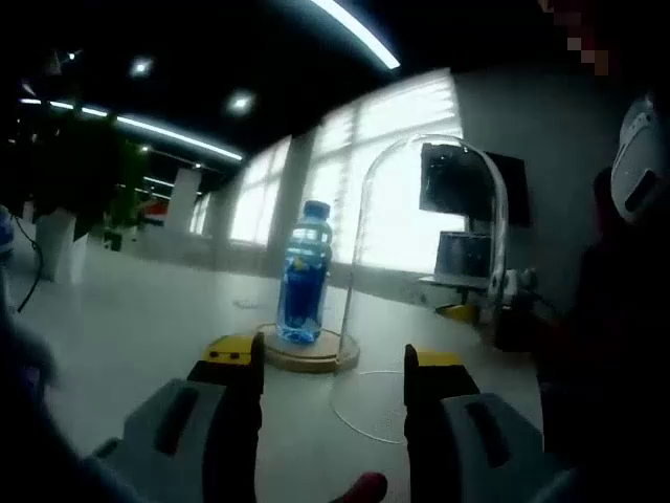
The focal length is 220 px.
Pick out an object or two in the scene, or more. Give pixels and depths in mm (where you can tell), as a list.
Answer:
- clear glass dome cover [427, 278]
- monitor [466, 187]
- blue Mizone bottle [304, 275]: 302 mm

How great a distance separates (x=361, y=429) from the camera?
0.14 m

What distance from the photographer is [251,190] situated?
13.515 feet

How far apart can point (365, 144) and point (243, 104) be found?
84.91 inches

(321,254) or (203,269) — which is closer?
(321,254)

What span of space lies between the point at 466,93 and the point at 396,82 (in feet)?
3.09

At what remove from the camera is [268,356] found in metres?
0.25

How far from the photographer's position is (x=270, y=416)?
0.14m

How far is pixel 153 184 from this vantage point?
371.1 cm

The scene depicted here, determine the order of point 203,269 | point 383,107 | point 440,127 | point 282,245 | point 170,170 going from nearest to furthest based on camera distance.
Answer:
point 203,269 → point 440,127 → point 383,107 → point 282,245 → point 170,170

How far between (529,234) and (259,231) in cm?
340.1

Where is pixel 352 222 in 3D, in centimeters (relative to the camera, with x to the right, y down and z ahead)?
(11.0, -17.6, 199.0)

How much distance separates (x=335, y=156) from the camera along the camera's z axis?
240.9 cm

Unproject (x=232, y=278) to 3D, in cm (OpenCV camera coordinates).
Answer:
(-51.4, 17.2, 96.7)

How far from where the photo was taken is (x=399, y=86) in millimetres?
1919

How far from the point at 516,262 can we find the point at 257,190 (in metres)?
4.08

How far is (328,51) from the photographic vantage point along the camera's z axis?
192.6 centimetres

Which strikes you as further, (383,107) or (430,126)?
(383,107)
